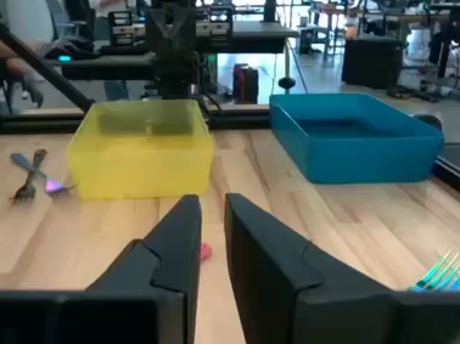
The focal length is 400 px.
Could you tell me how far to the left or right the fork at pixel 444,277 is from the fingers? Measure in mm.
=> Right by 225 mm.
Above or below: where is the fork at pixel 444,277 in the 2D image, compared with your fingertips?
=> Below.
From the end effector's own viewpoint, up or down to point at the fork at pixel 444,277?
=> Down.
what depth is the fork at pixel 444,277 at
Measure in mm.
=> Around 346 mm.
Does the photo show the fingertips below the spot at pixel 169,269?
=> No.
